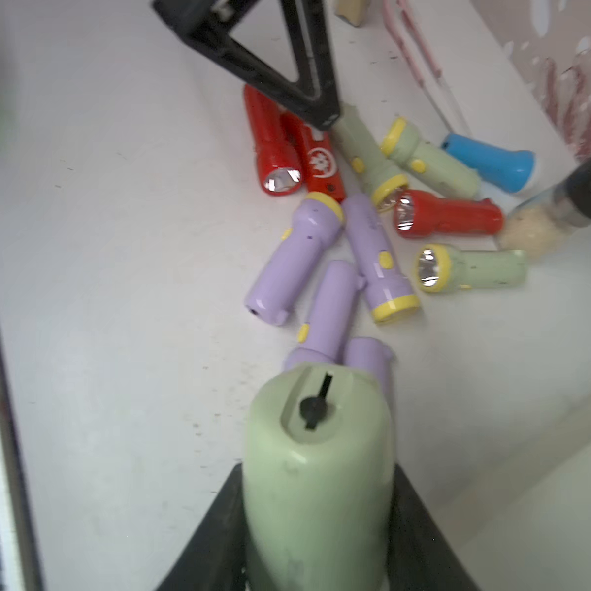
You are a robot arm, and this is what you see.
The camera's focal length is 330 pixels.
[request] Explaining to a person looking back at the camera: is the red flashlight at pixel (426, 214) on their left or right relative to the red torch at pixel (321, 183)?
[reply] left
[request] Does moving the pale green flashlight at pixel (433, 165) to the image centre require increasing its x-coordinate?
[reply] no
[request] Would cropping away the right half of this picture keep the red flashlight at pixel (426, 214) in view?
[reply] no
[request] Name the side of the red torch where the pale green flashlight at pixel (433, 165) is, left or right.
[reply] right
